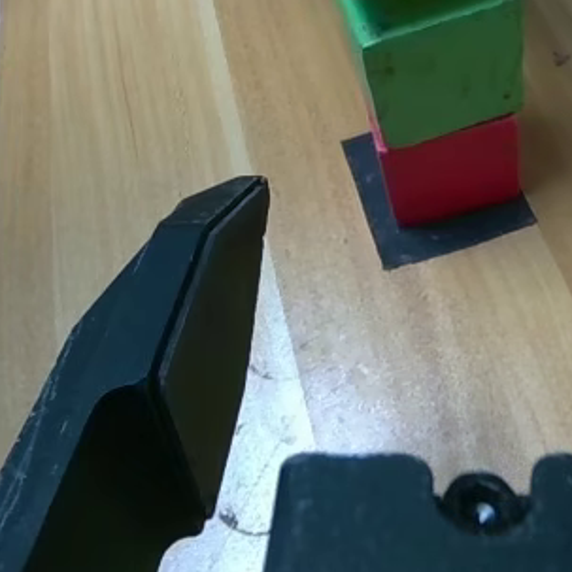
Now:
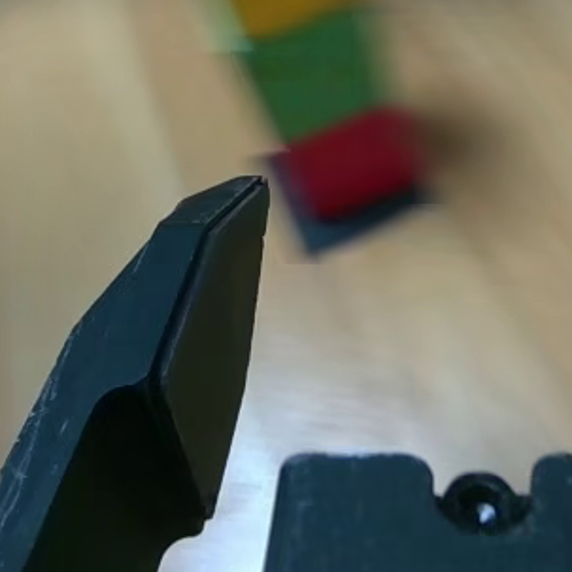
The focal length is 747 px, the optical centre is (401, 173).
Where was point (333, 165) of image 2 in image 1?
[435, 171]
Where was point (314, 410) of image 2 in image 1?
[382, 440]
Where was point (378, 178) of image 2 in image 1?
[479, 190]
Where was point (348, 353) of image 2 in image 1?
[425, 382]
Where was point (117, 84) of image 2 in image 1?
[196, 33]
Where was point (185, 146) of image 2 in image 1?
[264, 115]
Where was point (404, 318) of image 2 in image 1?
[491, 351]
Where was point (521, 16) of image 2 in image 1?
out of view
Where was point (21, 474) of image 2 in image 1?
on the gripper
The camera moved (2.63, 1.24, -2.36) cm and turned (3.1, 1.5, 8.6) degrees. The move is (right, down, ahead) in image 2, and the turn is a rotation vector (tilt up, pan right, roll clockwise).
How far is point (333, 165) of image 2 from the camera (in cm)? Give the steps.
Same point in image 1: (435, 171)
Lens distortion: small
Corrected for the turn = (435, 171) rotated by (-3.1, -1.5, -8.6) degrees = (418, 208)
Disparity in x = 418 - 333 = 85 px
Pixels from centre = 418 - 401 = 17 px
Depth = (focal length × move right - pixels from centre × move ahead) / disparity = (747 × 2.63 - 17 × (-2.36)) / 85 = (1964.61 - (-40.12)) / 85 = 2004.73 / 85 = 23.6 cm
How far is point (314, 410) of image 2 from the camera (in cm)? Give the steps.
Same point in image 1: (382, 440)
Lens distortion: small
Corrected for the turn = (382, 440) rotated by (-3.1, -1.5, -8.6) degrees = (406, 488)
Disparity in x = 406 - 314 = 92 px
Pixels from centre = 406 - 401 = 5 px
Depth = (focal length × move right - pixels from centre × move ahead) / disparity = (747 × 2.63 - 5 × (-2.36)) / 92 = (1964.61 - (-11.8)) / 92 = 1976.41 / 92 = 21.5 cm
